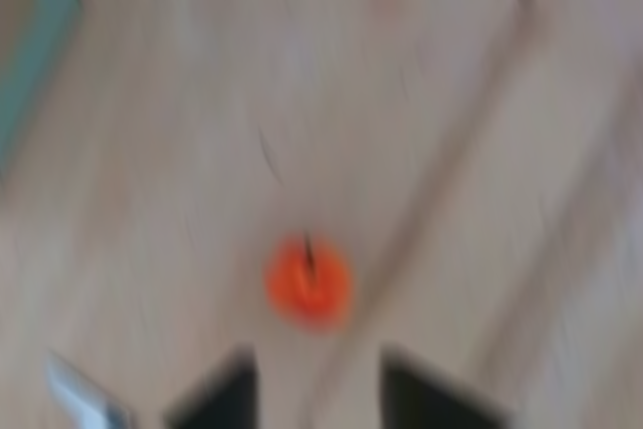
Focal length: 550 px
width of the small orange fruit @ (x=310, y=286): 3 cm
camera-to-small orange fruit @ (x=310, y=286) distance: 19 cm
